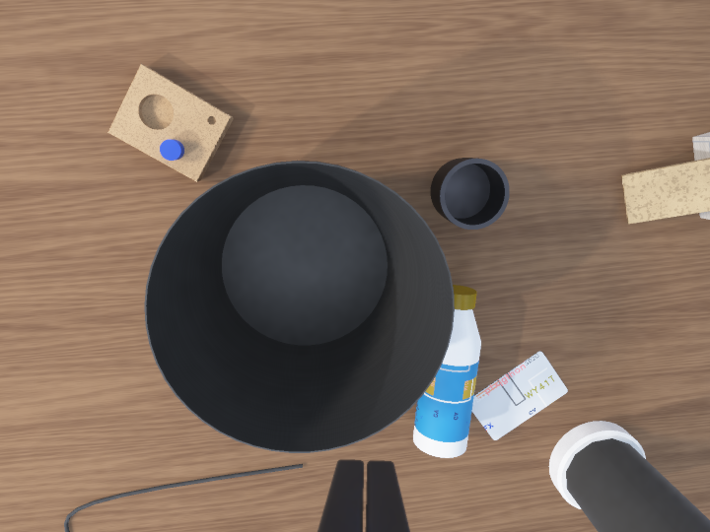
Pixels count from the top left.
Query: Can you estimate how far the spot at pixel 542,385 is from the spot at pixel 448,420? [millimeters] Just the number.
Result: 115
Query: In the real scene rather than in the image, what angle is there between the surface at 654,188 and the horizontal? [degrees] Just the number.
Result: 26
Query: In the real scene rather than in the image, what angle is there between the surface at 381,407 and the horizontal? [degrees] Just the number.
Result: 87
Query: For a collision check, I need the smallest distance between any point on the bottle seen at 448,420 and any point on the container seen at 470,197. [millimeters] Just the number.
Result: 53
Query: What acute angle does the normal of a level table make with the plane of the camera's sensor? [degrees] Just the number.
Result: 75
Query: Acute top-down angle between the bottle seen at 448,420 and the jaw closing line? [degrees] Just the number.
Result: 87
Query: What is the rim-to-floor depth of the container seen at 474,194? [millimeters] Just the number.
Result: 32
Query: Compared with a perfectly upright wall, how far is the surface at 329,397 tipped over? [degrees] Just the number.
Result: 10
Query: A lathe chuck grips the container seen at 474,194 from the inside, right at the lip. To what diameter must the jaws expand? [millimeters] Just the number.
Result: 48
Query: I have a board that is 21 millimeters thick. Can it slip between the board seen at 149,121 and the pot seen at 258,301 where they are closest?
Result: Yes.
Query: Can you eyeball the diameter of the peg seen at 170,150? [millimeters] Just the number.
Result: 15
